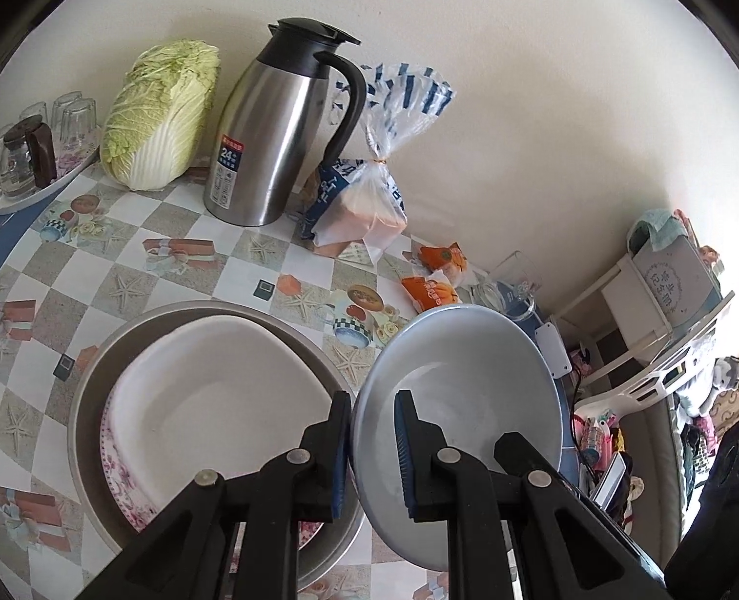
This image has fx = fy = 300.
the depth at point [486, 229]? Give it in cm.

54.6 cm

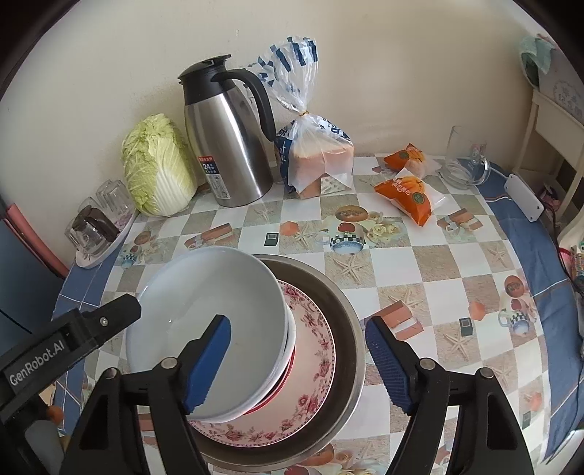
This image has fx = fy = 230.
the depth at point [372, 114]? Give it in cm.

38.5 cm

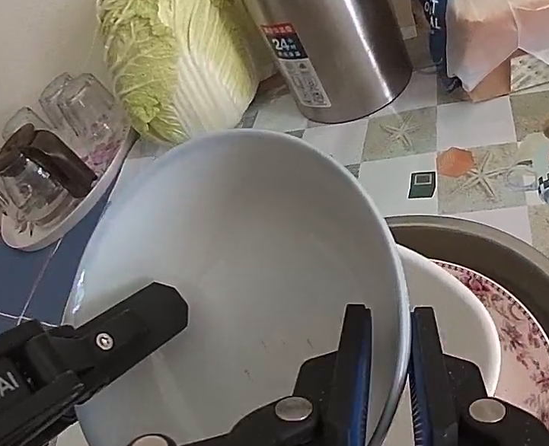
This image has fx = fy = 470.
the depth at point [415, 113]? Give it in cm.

40.0 cm

